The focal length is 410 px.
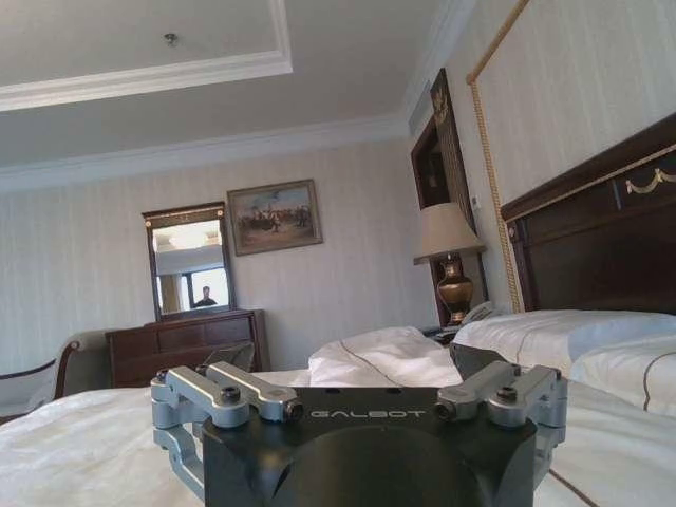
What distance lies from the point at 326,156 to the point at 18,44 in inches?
90.44

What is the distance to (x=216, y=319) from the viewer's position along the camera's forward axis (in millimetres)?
3160

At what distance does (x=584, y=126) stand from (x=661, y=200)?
17.27 inches

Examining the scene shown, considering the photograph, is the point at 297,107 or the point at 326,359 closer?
the point at 326,359

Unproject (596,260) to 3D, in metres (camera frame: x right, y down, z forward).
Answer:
(0.925, 0.018, 1.435)

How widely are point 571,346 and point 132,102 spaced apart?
3.099 m

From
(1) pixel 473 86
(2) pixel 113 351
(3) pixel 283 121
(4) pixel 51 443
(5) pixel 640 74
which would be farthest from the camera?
(3) pixel 283 121

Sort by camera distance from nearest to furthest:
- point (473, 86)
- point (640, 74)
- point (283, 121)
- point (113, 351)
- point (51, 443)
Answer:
point (51, 443)
point (640, 74)
point (473, 86)
point (113, 351)
point (283, 121)

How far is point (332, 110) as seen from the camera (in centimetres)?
356.6

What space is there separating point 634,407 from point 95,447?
37.39 inches

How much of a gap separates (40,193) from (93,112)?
4.099 feet

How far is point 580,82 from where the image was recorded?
1435mm

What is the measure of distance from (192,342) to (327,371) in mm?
2391

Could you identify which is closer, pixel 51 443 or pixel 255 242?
pixel 51 443

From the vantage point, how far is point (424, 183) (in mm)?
3648

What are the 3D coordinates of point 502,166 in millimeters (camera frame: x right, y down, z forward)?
(862, -452, 2088)

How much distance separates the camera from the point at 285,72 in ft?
9.386

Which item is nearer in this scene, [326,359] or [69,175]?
[326,359]

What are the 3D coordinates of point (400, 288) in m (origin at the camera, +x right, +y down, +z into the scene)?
(0.611, 0.299, 3.692)

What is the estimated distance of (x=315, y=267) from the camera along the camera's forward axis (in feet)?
12.134

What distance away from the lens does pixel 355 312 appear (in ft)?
12.008

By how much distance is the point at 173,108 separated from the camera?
123.00 inches

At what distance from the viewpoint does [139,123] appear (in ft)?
10.699
